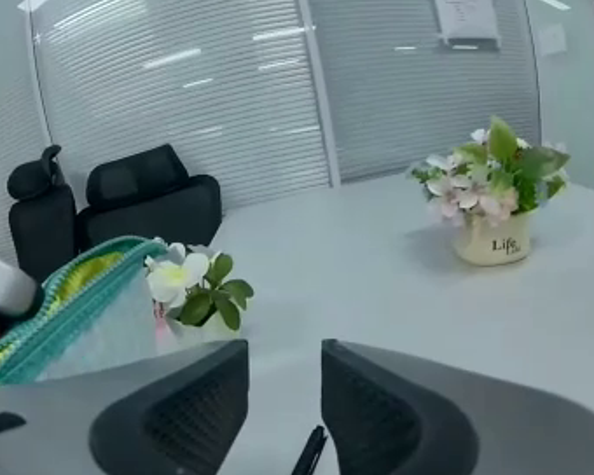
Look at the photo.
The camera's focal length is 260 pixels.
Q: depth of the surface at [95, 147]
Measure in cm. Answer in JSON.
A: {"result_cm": 82.2}
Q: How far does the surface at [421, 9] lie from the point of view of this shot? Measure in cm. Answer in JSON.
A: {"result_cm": 76.0}
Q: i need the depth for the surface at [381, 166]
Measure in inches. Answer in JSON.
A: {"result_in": 38.5}
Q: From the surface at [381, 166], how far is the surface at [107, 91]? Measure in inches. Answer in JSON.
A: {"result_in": 42.6}
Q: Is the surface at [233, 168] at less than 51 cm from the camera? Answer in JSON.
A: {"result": false}
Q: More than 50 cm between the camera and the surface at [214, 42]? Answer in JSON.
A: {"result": true}
